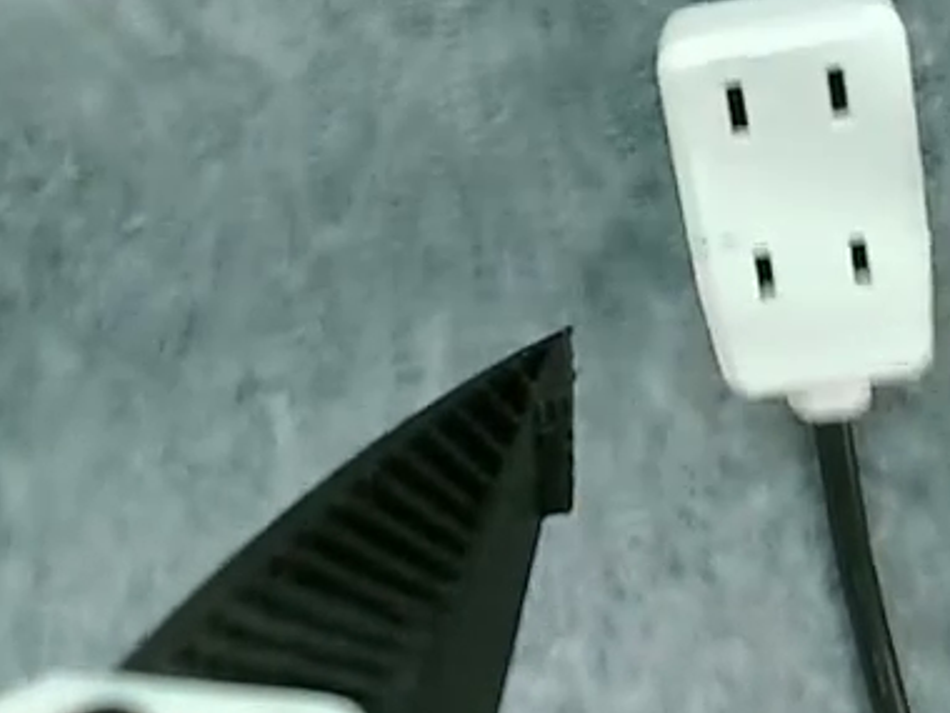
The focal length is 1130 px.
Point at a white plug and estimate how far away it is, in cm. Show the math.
Location: (786, 86)
Endpoints: (686, 226), (922, 185)
Size in the image = √((922 − 686)² + (226 − 185)²) = 240 px
Real size ≈ 2.9 cm
Distance from the camera = focal length × real size / size in the image = 1130 × 2.9 / 240 = 13.7 cm
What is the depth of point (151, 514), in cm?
18.2
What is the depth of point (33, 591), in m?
0.188
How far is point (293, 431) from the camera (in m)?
0.175
